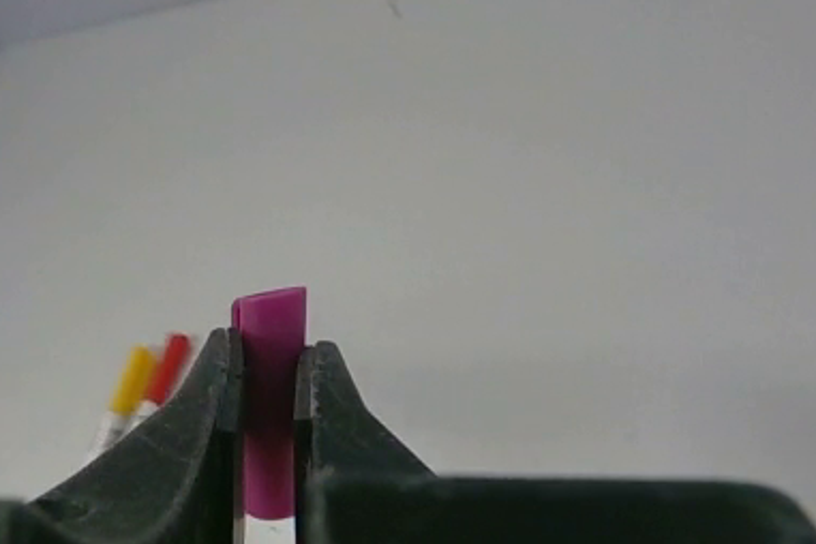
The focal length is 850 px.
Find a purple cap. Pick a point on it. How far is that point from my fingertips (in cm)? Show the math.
Where the fingertips would meet: at (300, 350), depth ≈ 14.9 cm
Purple cap: at (270, 320), depth ≈ 14.2 cm
Forward = object depth - fingertip depth = 14.2 - 14.9 = -0.7 cm
Right of the fingertips ≈ -0.5 cm
Down from the fingertips ≈ -0.6 cm
Straight-line distance = √(forward² + right² + down²) = √((-0.7)² + (-0.5)² + (-0.6)²) = 1.0 cm
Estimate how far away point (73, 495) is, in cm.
8.0
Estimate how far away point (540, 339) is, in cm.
36.9
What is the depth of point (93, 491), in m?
0.081
